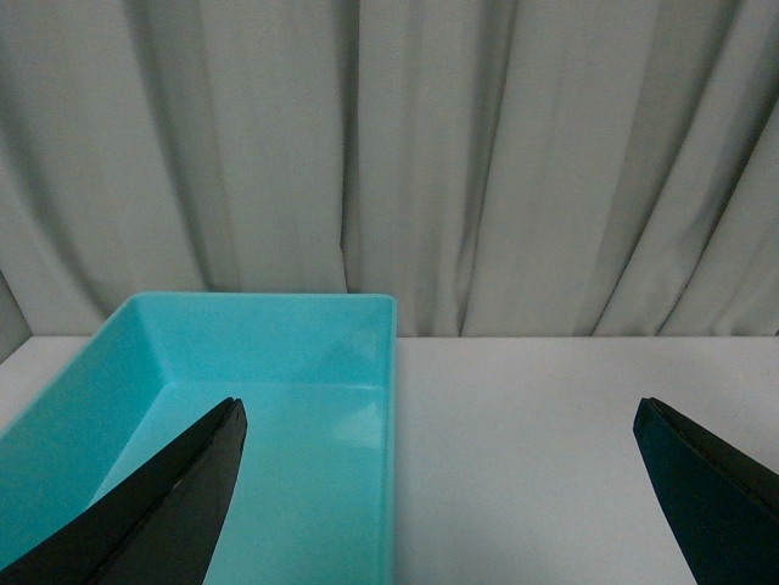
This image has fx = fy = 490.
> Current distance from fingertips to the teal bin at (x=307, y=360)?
Around 376 mm, I'd say.
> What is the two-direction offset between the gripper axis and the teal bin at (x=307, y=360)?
Shift 87 mm left and 213 mm down.
